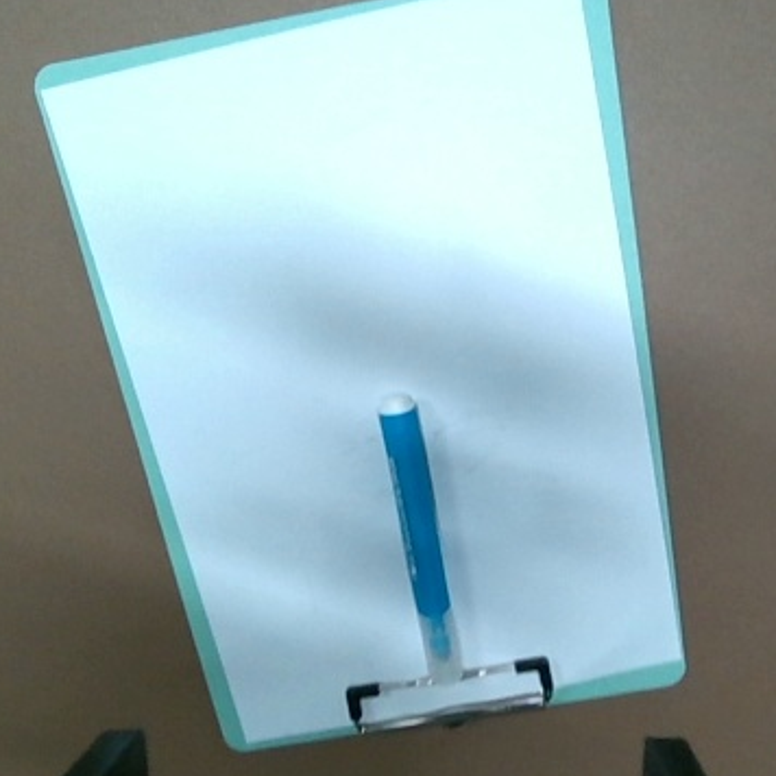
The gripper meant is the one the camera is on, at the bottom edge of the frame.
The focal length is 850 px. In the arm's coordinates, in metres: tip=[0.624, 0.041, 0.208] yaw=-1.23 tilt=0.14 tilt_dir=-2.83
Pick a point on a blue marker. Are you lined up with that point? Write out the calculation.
Blue marker: pixel (402, 434)
Going straight down, the gripper lands at: (428, 474)
Offset right in the picture: about -0.010 m
Offset up in the picture: about 0.019 m
Picture right, in the arm's axes = (cos(yaw), sin(yaw)) = (cos(-1.23), sin(-1.23)) = (0.334, -0.942)
Picture up, in the arm's axes = (-sin(yaw), cos(yaw)) = (0.942, 0.334)
Move = offset right * picture right + offset up * picture up = -0.010 * (0.334, -0.942) + 0.019 * (0.942, 0.334) = (0.015, 0.016) m
New position = tip + move = (0.624, 0.041) + (0.015, 0.016) = (0.639, 0.057) m
Length of the move = sqrt(0.015^2 + 0.016^2) = 0.022 m
Lined up (within 0.02 m)? 0.022 >= 0.02, so no
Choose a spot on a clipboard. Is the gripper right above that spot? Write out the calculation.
Clipboard: pixel (338, 208)
Going straight down, the gripper lands at: (428, 474)
Offset right in the picture: about -0.033 m
Offset up in the picture: about 0.109 m
Picture right, in the arm's axes = (cos(yaw), sin(yaw)) = (cos(-1.23), sin(-1.23)) = (0.334, -0.942)
Picture up, in the arm's axes = (-sin(yaw), cos(yaw)) = (0.942, 0.334)
Move = offset right * picture right + offset up * picture up = -0.033 * (0.334, -0.942) + 0.109 * (0.942, 0.334) = (0.092, 0.067) m
New position = tip + move = (0.624, 0.041) + (0.092, 0.067) = (0.716, 0.108) m
Length of the move = sqrt(0.092^2 + 0.067^2) = 0.114 m
Lined up (within 0.02 m)? 0.114 >= 0.02, so no
